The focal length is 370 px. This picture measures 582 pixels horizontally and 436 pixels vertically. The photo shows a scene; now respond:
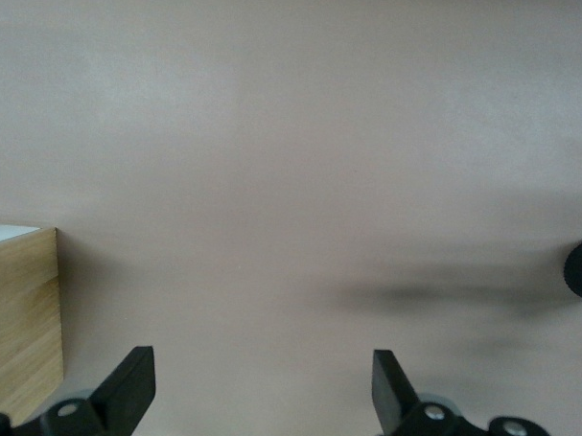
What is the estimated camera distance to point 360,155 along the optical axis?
51.8cm

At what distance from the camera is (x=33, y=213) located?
0.542 metres

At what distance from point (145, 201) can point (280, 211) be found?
0.196 metres

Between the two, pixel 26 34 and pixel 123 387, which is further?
pixel 26 34

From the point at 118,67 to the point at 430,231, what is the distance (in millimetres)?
491

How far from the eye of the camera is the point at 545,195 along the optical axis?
0.524 meters

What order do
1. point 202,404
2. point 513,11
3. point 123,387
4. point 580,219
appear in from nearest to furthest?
point 123,387, point 513,11, point 580,219, point 202,404

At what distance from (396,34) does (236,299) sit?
0.434 metres

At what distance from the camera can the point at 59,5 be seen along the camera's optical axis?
1.606 feet

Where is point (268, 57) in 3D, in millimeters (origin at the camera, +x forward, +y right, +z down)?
(497, -29, -214)

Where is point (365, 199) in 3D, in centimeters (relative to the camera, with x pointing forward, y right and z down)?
(53.0, 10.6, -2.6)

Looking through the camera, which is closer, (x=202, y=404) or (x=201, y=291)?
(x=201, y=291)

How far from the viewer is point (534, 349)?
0.566m

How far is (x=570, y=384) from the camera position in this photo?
57.5cm

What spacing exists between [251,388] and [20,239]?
0.394m

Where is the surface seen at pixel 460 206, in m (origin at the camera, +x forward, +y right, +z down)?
(0.529, 0.243, -0.016)

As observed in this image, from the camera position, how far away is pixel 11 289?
0.463 metres

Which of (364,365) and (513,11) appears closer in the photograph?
(513,11)

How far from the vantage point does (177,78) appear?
503mm

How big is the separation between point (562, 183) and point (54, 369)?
0.803 meters

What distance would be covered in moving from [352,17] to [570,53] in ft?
0.963

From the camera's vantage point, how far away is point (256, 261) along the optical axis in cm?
54.9

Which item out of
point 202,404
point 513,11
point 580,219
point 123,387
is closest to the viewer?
point 123,387
